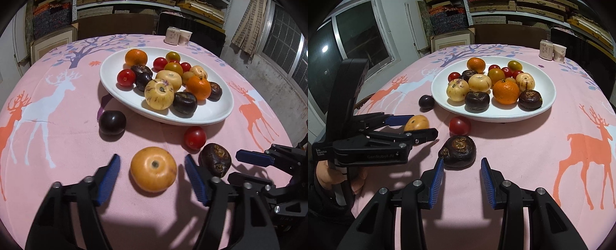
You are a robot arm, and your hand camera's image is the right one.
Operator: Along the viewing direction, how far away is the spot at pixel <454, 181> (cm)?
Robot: 13.4
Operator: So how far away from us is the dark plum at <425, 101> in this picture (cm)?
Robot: 21.8
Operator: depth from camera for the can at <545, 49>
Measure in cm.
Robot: 31.7
